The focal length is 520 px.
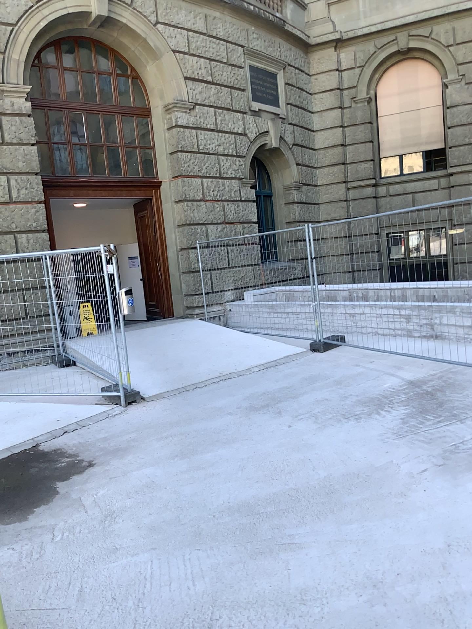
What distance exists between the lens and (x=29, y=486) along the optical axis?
13.9 feet

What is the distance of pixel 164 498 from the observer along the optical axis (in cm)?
372

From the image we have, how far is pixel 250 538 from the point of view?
10.0ft

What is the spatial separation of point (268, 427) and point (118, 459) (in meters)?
1.41

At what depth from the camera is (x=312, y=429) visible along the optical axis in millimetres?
4758

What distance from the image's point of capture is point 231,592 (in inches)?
101

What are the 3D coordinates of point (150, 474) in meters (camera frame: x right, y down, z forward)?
(-0.68, 1.34, 4.19)

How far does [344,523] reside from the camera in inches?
121

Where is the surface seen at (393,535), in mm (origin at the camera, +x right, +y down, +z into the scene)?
(878, 1264, 2896)

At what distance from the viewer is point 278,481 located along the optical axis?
3.78m

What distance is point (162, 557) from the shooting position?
2959 millimetres

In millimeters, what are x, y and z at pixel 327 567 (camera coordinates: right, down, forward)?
(472, 1333, 2678)

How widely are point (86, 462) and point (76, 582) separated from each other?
1.82m

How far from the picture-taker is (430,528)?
2.93 m
